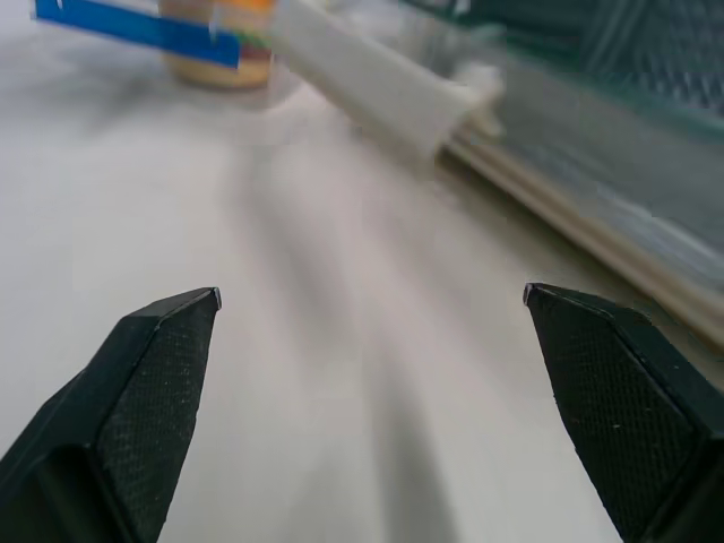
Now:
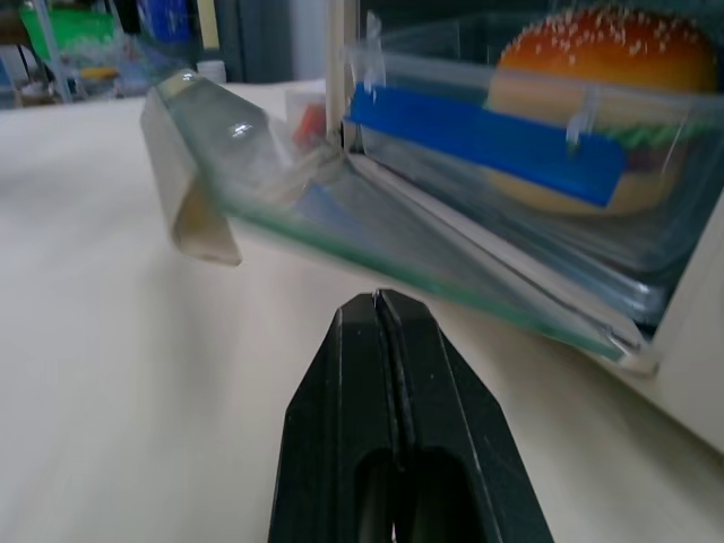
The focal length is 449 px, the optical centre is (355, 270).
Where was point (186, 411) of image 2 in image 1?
[296, 311]
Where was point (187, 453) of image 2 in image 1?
[312, 350]
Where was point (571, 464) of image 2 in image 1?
hidden
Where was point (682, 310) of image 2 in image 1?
out of view
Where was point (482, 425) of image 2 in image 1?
on the gripper
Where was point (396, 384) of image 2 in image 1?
on the gripper
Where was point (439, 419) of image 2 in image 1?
on the gripper
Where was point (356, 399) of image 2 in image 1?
on the gripper
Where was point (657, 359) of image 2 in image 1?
out of view
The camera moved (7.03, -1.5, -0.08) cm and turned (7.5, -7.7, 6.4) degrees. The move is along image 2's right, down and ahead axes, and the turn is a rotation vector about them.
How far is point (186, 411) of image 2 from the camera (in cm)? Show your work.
Same point in image 1: (296, 311)
Lens distortion: small
Without the rotation = (296, 311) rotated by (-7.5, 7.7, -6.4) degrees = (364, 374)
Parallax in x = 364 − 186 = 178 px
Pixels from centre = 364 − 355 = 9 px
Depth = (focal length × move right − pixels from centre × move ahead) / parallax = (449 × 7.03 − 9 × (-0.08)) / 178 = (3156.47 − (-0.72)) / 178 = 3157.19 / 178 = 17.7 cm
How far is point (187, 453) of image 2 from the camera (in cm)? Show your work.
Same point in image 1: (312, 350)
Lens distortion: small
Without the rotation = (312, 350) rotated by (-7.5, 7.7, -6.4) degrees = (385, 413)
Parallax in x = 385 − 187 = 198 px
Pixels from centre = 385 − 355 = 30 px
Depth = (focal length × move right − pixels from centre × move ahead) / parallax = (449 × 7.03 − 30 × (-0.08)) / 198 = (3156.47 − (-2.4)) / 198 = 3158.87 / 198 = 16.0 cm
